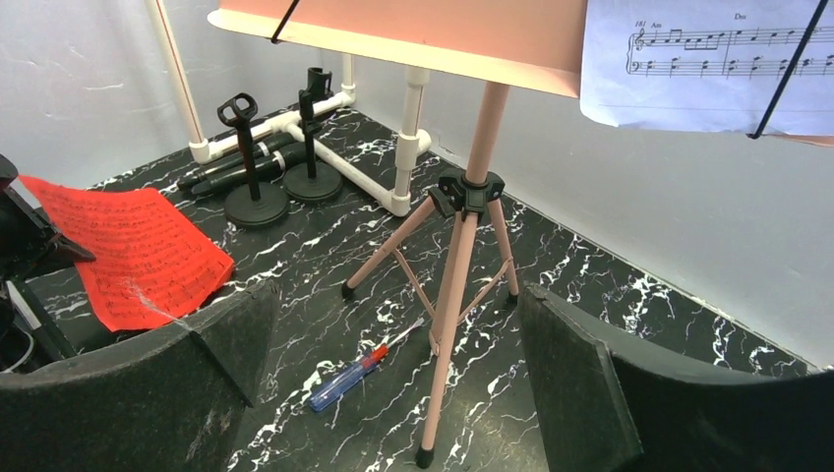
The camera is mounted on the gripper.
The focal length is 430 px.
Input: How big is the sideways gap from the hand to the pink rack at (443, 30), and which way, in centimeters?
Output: My estimate is 2.6 centimeters to the right.
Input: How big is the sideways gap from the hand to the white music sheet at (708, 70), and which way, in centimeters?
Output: My estimate is 16.4 centimeters to the right.
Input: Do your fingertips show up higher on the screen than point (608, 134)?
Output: No.
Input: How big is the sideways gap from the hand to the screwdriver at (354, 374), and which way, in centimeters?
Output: My estimate is 7.2 centimeters to the left.
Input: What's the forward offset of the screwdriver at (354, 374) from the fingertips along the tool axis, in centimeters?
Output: Roughly 14.0 centimeters.
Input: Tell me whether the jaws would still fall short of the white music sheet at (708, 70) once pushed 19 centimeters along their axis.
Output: No
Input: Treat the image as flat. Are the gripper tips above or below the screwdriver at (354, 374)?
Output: The gripper tips appear above the screwdriver at (354, 374) in the image.
